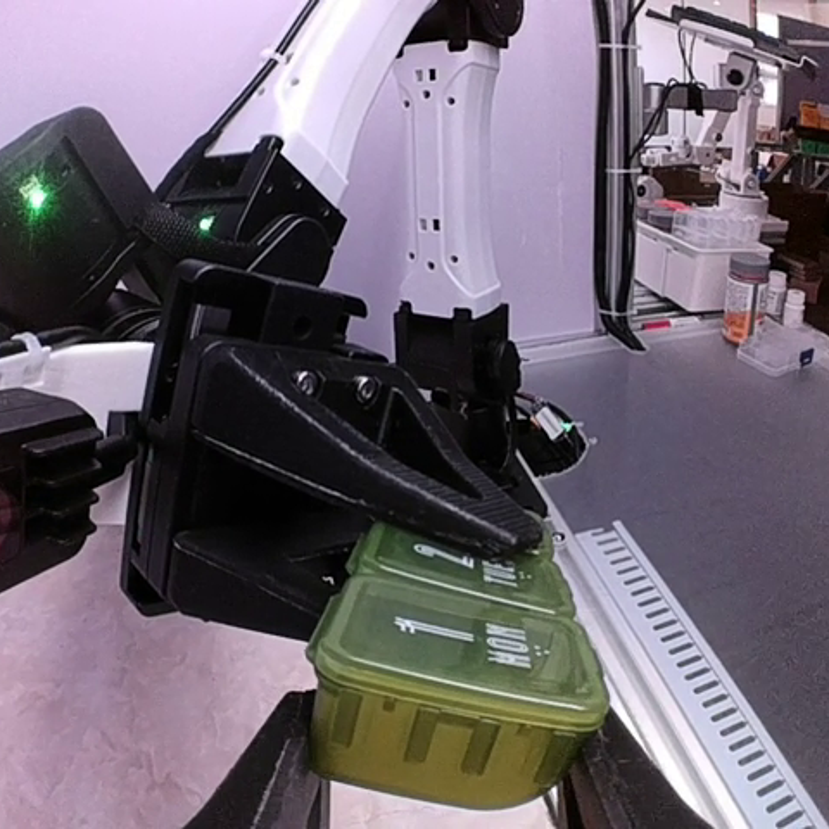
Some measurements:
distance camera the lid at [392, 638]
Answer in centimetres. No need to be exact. 8 cm.
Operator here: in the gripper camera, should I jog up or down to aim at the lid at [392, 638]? Up.
